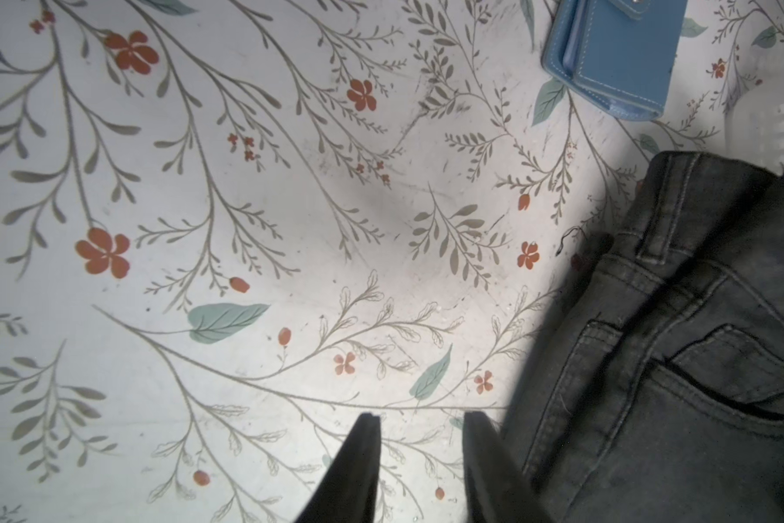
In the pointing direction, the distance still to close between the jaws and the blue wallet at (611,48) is 13.7 centimeters.
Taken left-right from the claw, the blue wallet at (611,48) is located 11.0 centimeters to the right.
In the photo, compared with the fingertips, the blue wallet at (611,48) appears higher.
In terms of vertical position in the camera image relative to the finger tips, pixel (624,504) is further down.
